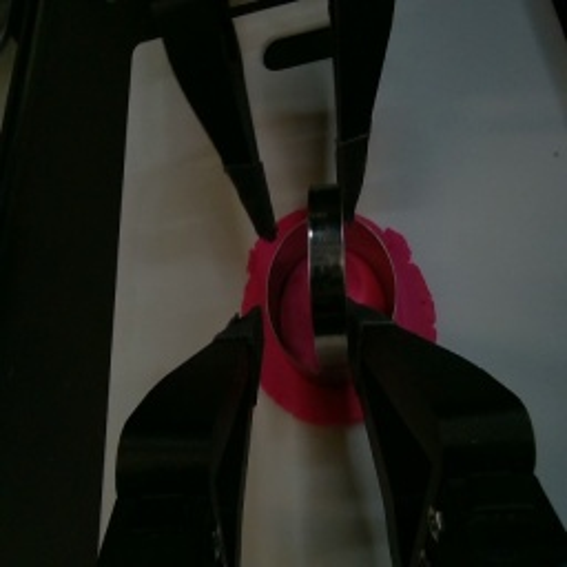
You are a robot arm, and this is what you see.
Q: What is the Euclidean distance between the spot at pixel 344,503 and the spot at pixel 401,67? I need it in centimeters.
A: Straight line: 19.3cm.
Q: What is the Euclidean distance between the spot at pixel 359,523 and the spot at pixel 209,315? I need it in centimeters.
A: Straight line: 11.0cm.
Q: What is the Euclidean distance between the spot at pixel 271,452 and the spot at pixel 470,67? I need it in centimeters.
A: Straight line: 20.4cm.
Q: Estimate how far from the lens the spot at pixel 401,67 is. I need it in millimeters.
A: About 216mm from the camera.
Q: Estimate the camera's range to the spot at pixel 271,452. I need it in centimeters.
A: Somewhere near 17.1cm.
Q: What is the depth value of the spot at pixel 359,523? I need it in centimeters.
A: Maybe 15.7cm.
